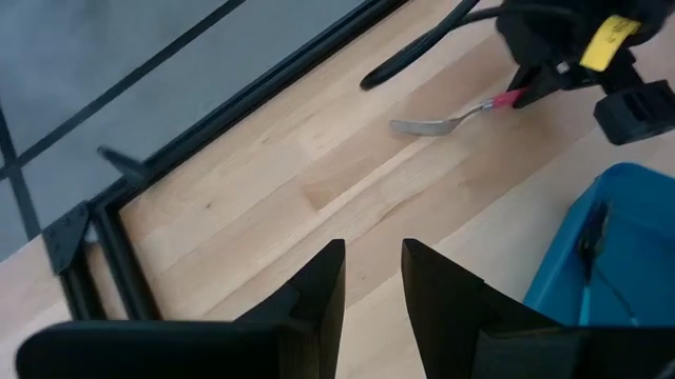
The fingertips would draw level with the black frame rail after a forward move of 25 cm.
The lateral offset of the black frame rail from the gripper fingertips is 28 cm left.
